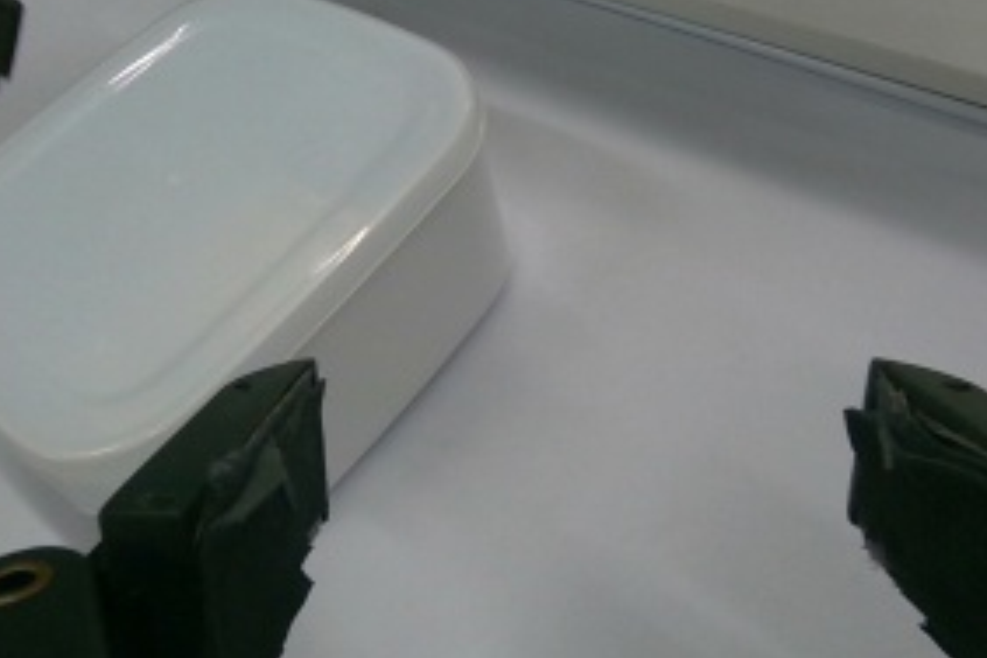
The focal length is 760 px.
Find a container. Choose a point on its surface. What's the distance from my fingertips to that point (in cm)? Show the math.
Where the fingertips would meet: pixel (583, 407), depth ≈ 11.2 cm
Container: pixel (229, 218), depth ≈ 16.3 cm
Forward = object depth − fingertip depth = 16.3 − 11.2 = 5.1 cm
Right of the fingertips ≈ -7.2 cm
Down from the fingertips ≈ -3.8 cm
Distance = √(forward² + right² + down²) = √(5.1² + (-7.2)² + (-3.8)²) = 9.6 cm
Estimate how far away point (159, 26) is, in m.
0.205
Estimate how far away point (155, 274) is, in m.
0.158
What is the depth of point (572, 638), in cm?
16.9
